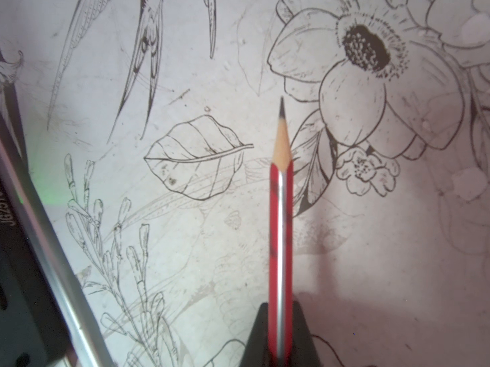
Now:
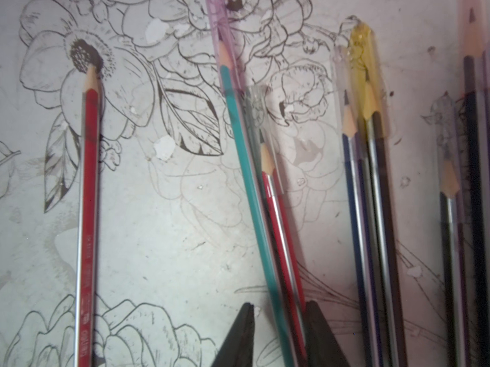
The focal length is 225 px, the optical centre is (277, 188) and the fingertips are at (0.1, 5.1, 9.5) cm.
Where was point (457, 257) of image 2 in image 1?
out of view
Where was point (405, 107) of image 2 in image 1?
out of view
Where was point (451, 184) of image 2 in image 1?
out of view
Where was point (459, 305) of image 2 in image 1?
out of view
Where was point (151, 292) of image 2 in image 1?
out of view
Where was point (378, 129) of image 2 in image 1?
out of view
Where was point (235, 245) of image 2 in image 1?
out of view
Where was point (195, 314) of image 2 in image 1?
out of view
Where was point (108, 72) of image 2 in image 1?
[396, 70]
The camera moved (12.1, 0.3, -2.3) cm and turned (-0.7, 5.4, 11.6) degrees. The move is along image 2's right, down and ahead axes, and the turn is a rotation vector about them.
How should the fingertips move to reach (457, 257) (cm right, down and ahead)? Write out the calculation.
Same point in image 1: out of view, so can't triangulate
Depth by eye ≈ 9.0 cm
Right of the camera ≈ 7.2 cm
Down from the camera ≈ 2.6 cm
From the fingertips = (right, down, depth) - fingertips = (7.2, 2.6, 9.0) - (0.1, 5.1, 9.5) = (7.1, -2.5, -0.5) cm
Would the fingertips close on that exact spot? no
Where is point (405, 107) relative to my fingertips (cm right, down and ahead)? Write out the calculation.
Same point in image 1: out of view, so can't triangulate
Depth by eye ≈ 10.0 cm
Right of the camera ≈ 5.7 cm
Down from the camera ≈ -3.3 cm
From the fingertips = (right, down, depth) - fingertips = (5.7, -3.3, 10.0) - (0.1, 5.1, 9.5) = (5.6, -8.4, 0.5) cm
Would the fingertips close on that exact spot? no
